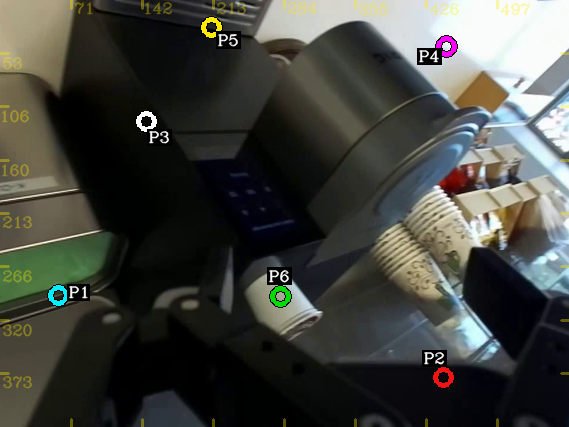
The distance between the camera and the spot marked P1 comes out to 43.0 centimetres.
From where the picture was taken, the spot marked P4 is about 88.3 centimetres away.
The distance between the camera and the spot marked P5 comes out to 48.0 centimetres.
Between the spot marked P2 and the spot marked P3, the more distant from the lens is the spot marked P3.
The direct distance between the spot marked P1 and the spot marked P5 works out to 32.8 centimetres.
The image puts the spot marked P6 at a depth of 32.2 centimetres.
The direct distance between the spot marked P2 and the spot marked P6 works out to 23.4 centimetres.
